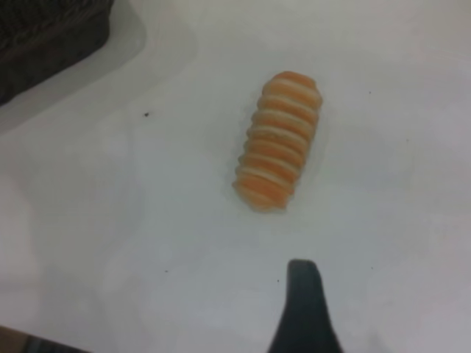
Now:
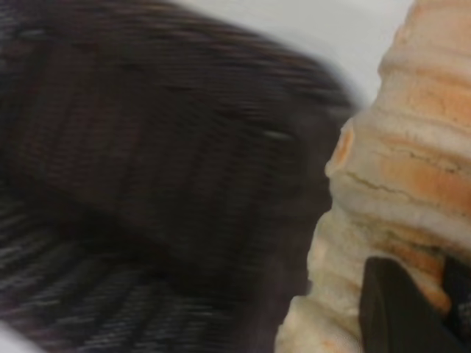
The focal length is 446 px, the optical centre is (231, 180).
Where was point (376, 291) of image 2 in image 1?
on the gripper
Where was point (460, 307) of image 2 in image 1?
on the gripper
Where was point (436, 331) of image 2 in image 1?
on the gripper
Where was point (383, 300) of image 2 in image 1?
on the gripper
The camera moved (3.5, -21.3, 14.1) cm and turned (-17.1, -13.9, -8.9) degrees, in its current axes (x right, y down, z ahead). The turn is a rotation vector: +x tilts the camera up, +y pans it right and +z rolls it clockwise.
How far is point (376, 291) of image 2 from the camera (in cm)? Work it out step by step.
Match in image 1: it moves with the camera, so can't triangulate
Depth: about 10.9 cm
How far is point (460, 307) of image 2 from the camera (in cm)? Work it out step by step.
Match in image 1: it moves with the camera, so can't triangulate
Depth: about 11.0 cm
